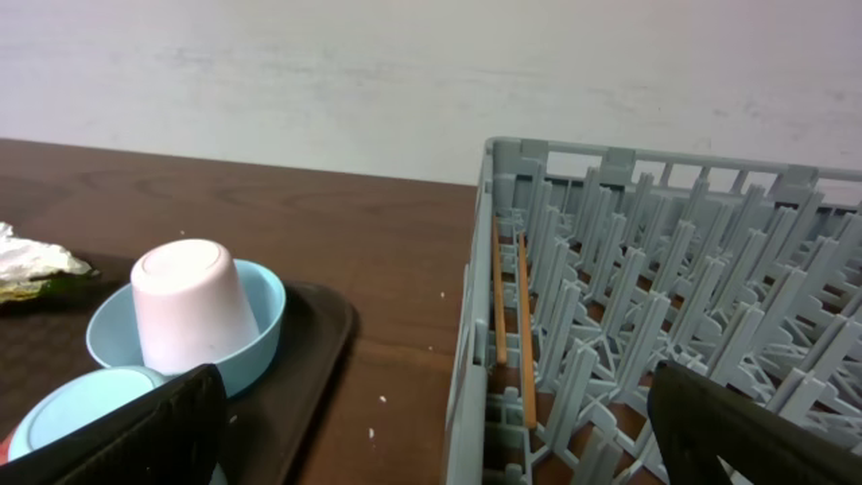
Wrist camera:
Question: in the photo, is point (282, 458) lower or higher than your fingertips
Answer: lower

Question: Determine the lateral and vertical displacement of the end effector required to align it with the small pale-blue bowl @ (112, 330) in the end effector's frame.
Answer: 20.3 cm to the left, then 9.7 cm down

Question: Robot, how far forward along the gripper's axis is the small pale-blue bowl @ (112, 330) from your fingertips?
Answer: 15.5 cm

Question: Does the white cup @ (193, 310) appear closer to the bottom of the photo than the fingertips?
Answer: no

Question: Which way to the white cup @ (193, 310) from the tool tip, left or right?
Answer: left

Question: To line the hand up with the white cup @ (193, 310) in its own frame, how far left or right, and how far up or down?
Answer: 13.6 cm to the left, then 7.0 cm down

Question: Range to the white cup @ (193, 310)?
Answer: 25.1 cm

